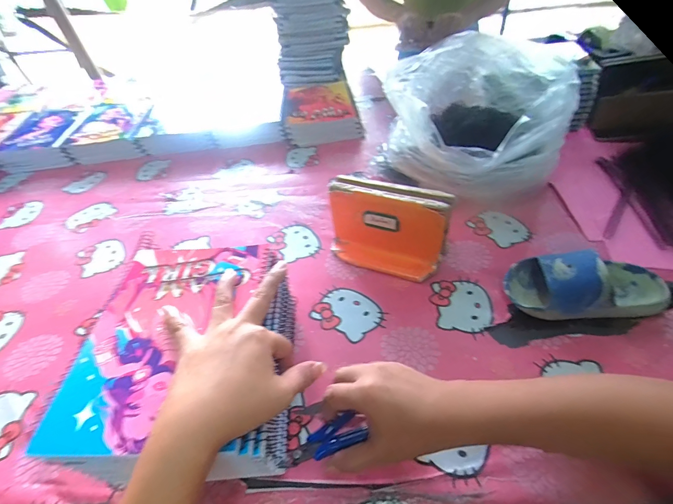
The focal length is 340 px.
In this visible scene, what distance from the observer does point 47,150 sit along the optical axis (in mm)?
759

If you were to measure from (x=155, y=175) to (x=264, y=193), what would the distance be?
0.262 m

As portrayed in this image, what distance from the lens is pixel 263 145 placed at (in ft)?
2.445

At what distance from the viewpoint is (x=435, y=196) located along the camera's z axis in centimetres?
41.6

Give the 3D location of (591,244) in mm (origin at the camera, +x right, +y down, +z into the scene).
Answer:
(366, -11, 483)

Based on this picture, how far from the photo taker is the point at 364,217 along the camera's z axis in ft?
1.504

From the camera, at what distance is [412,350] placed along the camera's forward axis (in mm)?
394

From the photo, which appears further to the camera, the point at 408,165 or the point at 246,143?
the point at 246,143

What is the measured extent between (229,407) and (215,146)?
0.673 m

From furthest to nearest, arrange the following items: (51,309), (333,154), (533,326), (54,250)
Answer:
1. (333,154)
2. (54,250)
3. (51,309)
4. (533,326)

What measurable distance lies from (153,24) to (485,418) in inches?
80.55

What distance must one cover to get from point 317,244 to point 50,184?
0.635 metres

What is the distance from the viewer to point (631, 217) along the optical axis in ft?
1.666

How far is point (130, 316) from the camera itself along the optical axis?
31.1cm

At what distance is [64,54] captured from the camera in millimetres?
1758

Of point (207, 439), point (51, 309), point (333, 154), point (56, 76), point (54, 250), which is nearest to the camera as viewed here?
point (207, 439)

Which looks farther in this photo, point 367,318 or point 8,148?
point 8,148

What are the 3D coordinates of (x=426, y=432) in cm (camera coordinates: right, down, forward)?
(7.2, 14.5, 27.0)

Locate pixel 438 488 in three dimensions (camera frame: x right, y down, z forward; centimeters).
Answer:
(9.2, 21.2, 30.2)

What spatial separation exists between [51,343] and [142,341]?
10.43 inches

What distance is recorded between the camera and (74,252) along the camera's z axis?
1.852 feet

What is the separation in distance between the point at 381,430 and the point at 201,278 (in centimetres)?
22.0

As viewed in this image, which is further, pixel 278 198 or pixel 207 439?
pixel 278 198
